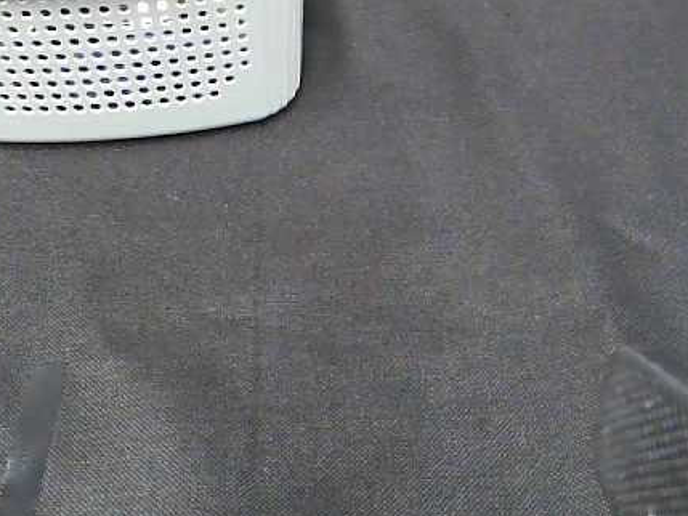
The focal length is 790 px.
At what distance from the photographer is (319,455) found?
342 millimetres

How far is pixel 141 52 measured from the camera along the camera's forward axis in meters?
0.40

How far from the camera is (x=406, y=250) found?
15.93 inches

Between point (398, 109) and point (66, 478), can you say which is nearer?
point (66, 478)

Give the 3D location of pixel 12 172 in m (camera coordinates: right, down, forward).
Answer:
(-0.188, -0.048, 0.437)

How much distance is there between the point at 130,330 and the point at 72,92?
5.46 inches

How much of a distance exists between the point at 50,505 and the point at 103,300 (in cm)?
9.9

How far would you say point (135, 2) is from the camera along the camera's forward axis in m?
0.38

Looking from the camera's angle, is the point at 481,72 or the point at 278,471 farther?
the point at 481,72

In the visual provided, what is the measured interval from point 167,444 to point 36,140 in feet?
0.67

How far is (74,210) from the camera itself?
420 mm

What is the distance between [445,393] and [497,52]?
0.24 metres

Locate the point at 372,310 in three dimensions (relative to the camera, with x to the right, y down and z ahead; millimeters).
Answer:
(14, 25, 384)

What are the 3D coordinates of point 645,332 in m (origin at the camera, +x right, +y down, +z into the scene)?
(0.137, 0.033, 0.378)

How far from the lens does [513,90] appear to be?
1.556 feet

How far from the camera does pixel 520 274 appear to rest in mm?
397

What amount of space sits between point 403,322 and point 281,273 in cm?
6.5

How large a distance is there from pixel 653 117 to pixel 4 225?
1.199 ft

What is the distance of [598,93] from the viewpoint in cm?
47.2

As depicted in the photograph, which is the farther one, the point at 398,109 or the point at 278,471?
the point at 398,109

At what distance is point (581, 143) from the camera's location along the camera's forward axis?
449 millimetres
